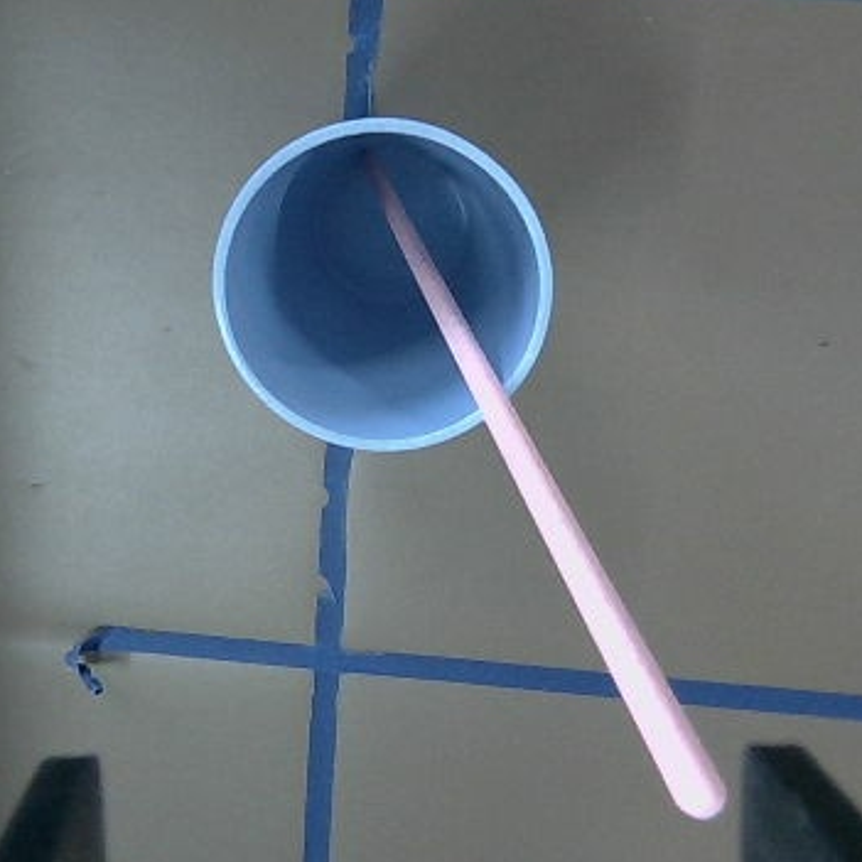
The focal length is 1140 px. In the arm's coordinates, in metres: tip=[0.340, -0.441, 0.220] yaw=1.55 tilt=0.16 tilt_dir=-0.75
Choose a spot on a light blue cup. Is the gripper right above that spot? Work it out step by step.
Light blue cup: at (322, 320)
Where the gripper would land: (439, 387)
Offset right in the picture ≈ -0.034 m
Offset up in the picture ≈ 0.030 m
Picture right, in the arm's axes = (cos(yaw), sin(yaw)) = (cos(1.55), sin(1.55)) = (0.021, 1.000)
Picture up, in the arm's axes = (-sin(yaw), cos(yaw)) = (-1.000, 0.021)
Move = offset right × picture right + offset up × picture up = -0.034 × (0.021, 1.000) + 0.030 × (-1.000, 0.021) = (-0.031, -0.033) m
Target = tip + move = (0.340, -0.441) + (-0.031, -0.033) = (0.309, -0.474) m
Distance to move = √((-0.031)² + (-0.033)²) = 0.045 m
Lined up (within 0.02 m)? 0.045 ≥ 0.02, so no
